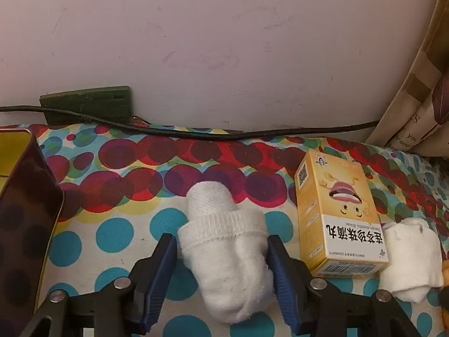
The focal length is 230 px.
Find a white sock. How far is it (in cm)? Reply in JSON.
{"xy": [222, 239], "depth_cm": 9.5}
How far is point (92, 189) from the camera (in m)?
0.14
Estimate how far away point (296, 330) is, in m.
0.06
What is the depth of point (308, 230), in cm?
12.9
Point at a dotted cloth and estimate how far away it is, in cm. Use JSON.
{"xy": [125, 185], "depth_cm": 14.6}
